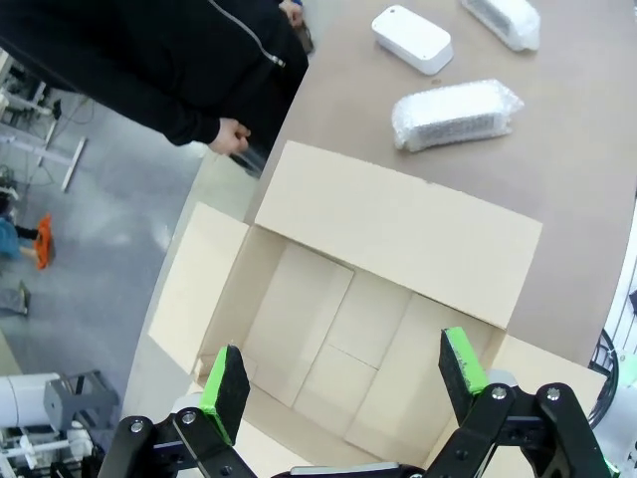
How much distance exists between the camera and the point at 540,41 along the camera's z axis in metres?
0.457

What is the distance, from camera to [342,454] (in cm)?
44.3

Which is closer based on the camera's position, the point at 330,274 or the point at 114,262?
the point at 330,274

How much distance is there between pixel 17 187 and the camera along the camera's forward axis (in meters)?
3.042

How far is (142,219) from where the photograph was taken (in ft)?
6.529

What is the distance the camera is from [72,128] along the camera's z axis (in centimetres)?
262.6

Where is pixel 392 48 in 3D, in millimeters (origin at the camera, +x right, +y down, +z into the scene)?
(126, -327, 537)

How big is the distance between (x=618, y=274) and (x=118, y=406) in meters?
2.461

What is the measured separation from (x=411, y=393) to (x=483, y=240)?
0.784 feet

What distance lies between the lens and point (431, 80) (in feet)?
1.725

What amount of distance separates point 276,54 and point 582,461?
2.596 ft

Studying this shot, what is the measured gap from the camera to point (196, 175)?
6.129 feet

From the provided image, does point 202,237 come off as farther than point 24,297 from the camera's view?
No

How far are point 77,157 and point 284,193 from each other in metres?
2.832

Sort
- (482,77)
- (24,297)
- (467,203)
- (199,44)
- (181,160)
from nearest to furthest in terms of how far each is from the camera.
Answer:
(467,203) < (482,77) < (199,44) < (181,160) < (24,297)

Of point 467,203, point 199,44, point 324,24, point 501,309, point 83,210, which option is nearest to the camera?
point 501,309

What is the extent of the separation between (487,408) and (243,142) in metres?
0.790

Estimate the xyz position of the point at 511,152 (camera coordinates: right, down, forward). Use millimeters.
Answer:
(282, -132, 464)

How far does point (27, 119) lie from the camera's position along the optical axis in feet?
10.563

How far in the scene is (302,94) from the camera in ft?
2.017

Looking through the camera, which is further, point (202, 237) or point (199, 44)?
point (199, 44)

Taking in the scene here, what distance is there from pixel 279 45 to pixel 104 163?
7.174ft

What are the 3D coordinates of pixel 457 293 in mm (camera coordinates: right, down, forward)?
(151, 54, 368)
